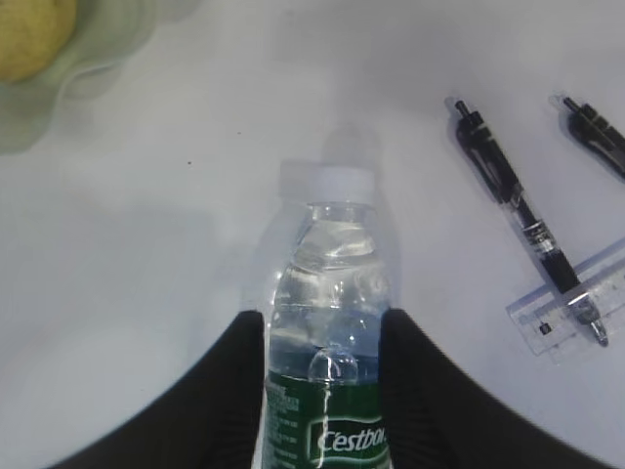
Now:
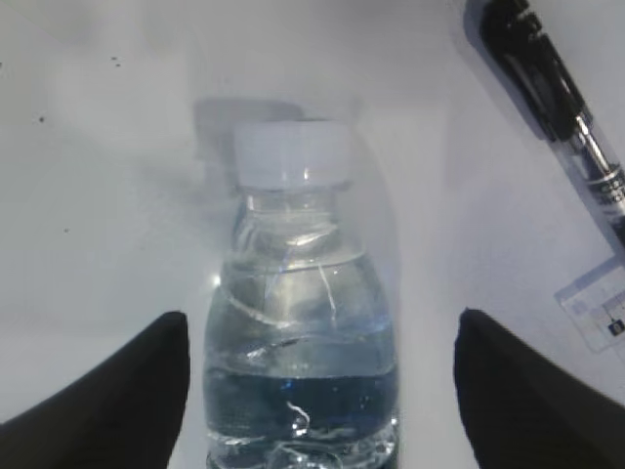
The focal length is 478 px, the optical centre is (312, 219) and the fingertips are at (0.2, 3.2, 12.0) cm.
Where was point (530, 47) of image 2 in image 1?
[485, 145]
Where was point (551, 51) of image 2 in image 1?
[497, 149]
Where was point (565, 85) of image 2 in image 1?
[506, 168]
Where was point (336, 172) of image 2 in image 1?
[365, 198]
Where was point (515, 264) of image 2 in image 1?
[478, 282]
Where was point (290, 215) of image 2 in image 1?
[336, 221]
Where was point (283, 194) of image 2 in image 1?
[333, 207]
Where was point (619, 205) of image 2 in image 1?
[542, 244]
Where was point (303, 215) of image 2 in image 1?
[344, 222]
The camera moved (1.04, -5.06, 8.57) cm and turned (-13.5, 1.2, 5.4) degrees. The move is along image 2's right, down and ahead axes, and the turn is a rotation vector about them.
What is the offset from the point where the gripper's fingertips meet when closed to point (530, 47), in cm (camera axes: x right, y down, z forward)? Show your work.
Same point in image 1: (485, 145)
Lens distortion: small
With the camera's turn undone = (485, 145) rotated by (13.5, -1.2, -5.4) degrees = (472, 7)
Parallax in x = 472 − 530 = -58 px
Pixels from centre = 472 − 312 = 160 px
Depth = (focal length × move right − pixels from centre × move ahead) ÷ parallax = (478 × 1.04 − 160 × 8.57) ÷ (-58) = (497.12 − 1371.2) ÷ (-58) = -874.08 ÷ (-58) = 15.1 cm
Right of the camera = (x − centre x) × depth ÷ focal length = (530 − 312) × 15.1 ÷ 478 = 6.9 cm
Down from the camera = (y − centre y) × depth ÷ focal length = (47 − 219) × 15.1 ÷ 478 = -5.4 cm
From the fingertips = (right, down, depth) − fingertips = (6.9, -5.4, 15.1) − (0.2, 3.2, 12.0) = (6.7, -8.6, 3.1) cm
Between the fingers? no
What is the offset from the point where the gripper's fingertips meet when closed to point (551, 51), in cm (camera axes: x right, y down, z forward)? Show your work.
Same point in image 1: (497, 149)
Lens distortion: small
With the camera's turn undone = (497, 149) rotated by (13.5, -1.2, -5.4) degrees = (485, 10)
Parallax in x = 485 − 551 = -66 px
Pixels from centre = 485 − 312 = 173 px
Depth = (focal length × move right − pixels from centre × move ahead) ÷ parallax = (478 × 1.04 − 173 × 8.57) ÷ (-66) = (497.12 − 1482.61) ÷ (-66) = -985.49 ÷ (-66) = 14.9 cm
Right of the camera ≈ 7.3 cm
Down from the camera ≈ -5.2 cm
From the fingertips = (right, down, depth) − fingertips = (7.3, -5.2, 14.9) − (0.2, 3.2, 12.0) = (7.1, -8.4, 2.9) cm
Between the fingers? no
